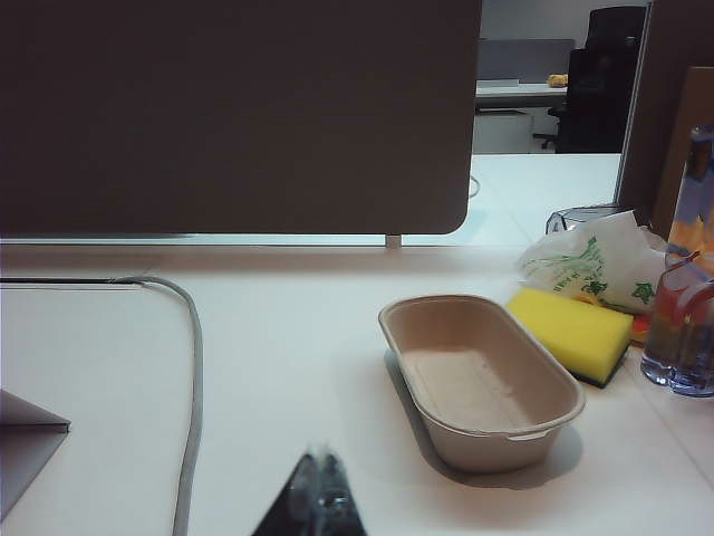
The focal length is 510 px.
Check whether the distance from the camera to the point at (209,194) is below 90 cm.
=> Yep
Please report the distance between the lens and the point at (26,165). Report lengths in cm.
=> About 68.8 cm.
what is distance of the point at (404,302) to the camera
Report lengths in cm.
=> I'd say 45.1 cm.
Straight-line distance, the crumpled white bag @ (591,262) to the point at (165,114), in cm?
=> Estimated: 53.5 cm.
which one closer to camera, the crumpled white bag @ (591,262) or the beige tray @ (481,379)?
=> It's the beige tray.
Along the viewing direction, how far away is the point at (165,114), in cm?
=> It's roughly 65.2 cm from the lens.
